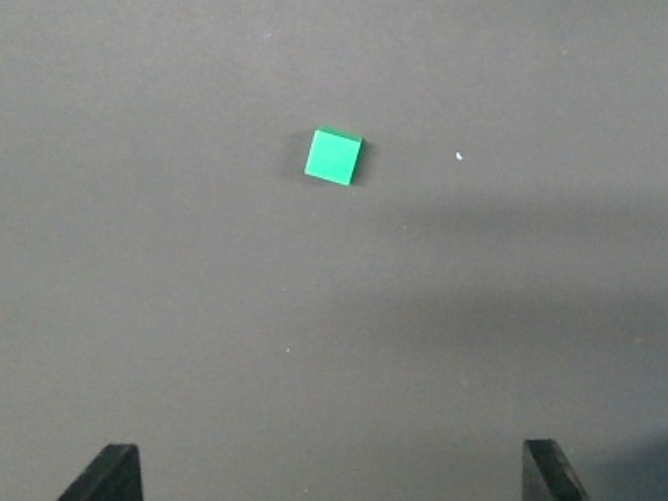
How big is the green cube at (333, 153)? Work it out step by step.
Real span ≈ 3.8 cm
Edge pixels: (326, 180), (339, 133)
Span in pixels = sqrt((339 - 326)^2 + (180 - 133)^2) = 49 px
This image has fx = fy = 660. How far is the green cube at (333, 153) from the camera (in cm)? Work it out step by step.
Distance = focal length * real span / span in pixels = 660 * 3.8 / 49 = 51.2 cm
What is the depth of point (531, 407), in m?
0.59
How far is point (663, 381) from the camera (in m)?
0.58
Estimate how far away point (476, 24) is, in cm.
50.9
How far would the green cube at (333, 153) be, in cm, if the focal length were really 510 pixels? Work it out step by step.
Distance = focal length * real span / span in pixels = 510 * 3.8 / 49 = 39.6 cm
